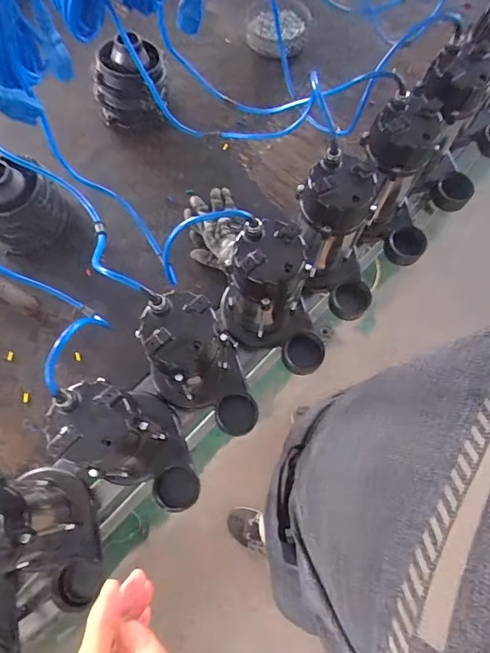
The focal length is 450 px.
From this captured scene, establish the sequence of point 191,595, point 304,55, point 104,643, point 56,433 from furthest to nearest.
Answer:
point 191,595 > point 304,55 > point 56,433 > point 104,643

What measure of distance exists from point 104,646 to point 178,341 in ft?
0.997

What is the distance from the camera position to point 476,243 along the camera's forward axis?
146.7 cm

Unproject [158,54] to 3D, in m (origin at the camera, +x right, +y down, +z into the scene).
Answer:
(-0.163, -0.511, 0.836)

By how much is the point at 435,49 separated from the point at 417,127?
419 millimetres

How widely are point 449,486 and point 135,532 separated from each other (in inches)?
51.61

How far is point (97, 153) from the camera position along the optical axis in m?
0.857

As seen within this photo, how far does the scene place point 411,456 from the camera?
1.059 feet

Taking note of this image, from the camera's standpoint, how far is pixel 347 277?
741mm

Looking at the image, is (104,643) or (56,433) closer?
(104,643)

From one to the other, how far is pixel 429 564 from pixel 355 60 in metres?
0.983

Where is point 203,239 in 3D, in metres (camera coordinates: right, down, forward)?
(-0.073, -0.152, 0.782)

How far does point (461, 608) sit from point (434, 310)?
147.0 cm

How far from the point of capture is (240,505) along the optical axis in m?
1.379

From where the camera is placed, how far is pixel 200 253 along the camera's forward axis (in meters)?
0.787

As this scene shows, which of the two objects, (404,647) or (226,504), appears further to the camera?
(226,504)

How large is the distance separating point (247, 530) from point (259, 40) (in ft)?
4.179

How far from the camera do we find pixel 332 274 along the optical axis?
75.8 cm

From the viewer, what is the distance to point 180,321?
0.520 metres

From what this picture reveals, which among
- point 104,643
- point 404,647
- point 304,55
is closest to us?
point 404,647

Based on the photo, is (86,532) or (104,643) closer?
(104,643)

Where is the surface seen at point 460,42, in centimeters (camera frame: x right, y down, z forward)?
(30.0, -39.6, 62.0)

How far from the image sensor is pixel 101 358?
770 mm
